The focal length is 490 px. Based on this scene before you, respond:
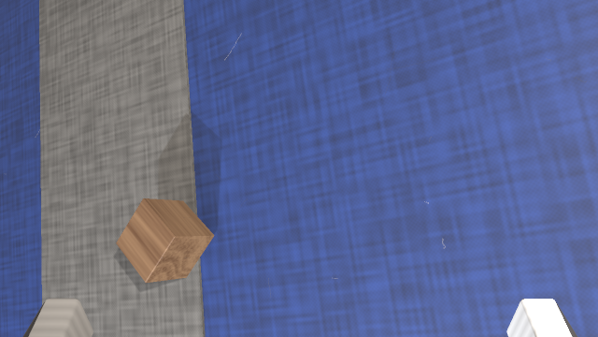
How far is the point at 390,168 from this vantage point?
32.7cm

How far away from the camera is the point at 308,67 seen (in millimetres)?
367

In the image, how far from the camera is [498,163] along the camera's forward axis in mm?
294

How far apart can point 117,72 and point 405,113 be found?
0.291 m

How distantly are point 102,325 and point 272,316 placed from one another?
0.184m

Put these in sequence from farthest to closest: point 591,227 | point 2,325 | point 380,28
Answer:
point 2,325
point 380,28
point 591,227

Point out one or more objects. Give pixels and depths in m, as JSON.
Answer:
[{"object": "cube", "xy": [163, 240], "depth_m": 0.359}]

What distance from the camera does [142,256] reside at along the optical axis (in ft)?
1.209

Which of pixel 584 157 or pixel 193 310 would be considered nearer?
pixel 584 157

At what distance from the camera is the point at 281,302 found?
0.359 m

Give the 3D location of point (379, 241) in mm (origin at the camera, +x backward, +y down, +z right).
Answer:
(-326, 48, 53)

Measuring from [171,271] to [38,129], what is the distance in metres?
0.266

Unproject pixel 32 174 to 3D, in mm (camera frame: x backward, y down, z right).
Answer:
(-529, 7, -287)

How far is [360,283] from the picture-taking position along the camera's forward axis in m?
0.330

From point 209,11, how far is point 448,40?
210 millimetres

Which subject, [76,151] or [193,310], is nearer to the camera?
[193,310]

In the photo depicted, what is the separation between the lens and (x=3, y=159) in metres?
0.560

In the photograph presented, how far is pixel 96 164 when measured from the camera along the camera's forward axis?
0.474m
